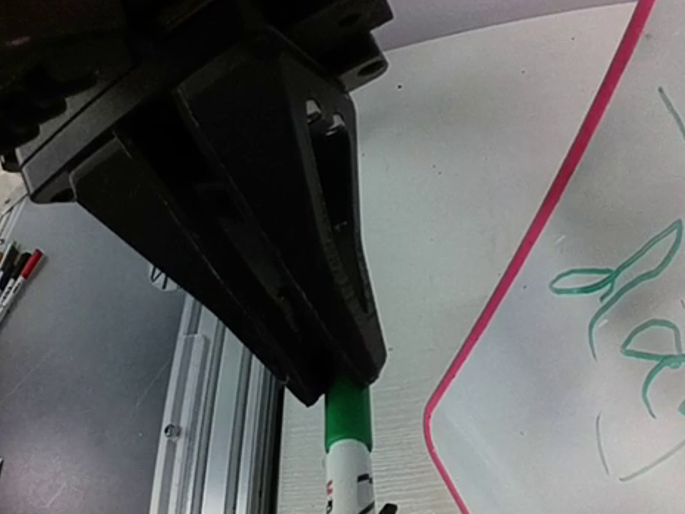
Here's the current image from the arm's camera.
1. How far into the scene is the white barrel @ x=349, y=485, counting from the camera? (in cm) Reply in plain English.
Looking through the camera, the white barrel @ x=349, y=485 is about 9.2cm away.
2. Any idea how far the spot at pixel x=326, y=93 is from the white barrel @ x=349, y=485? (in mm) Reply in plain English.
The distance of the spot at pixel x=326, y=93 from the white barrel @ x=349, y=485 is about 86mm.
